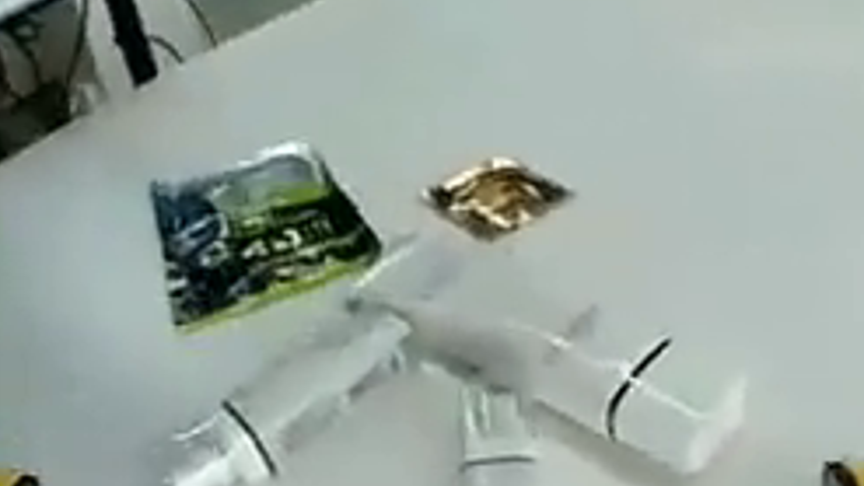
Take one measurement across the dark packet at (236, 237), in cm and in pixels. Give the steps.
Real span ≈ 12.0 cm
Endpoints: (161, 260), (356, 203)
Apparent span = √((356 - 161)² + (260 - 203)²) = 203 px
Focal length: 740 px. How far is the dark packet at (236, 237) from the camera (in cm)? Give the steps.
Distance = focal length · real span / apparent span = 740 · 12.0 / 203 = 43.7 cm
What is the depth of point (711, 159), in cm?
40.6
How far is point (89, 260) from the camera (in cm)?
42.0
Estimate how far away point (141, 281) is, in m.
0.394
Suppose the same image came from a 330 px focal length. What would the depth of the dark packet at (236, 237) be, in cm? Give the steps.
Distance = focal length · real span / apparent span = 330 · 12.0 / 203 = 19.5 cm
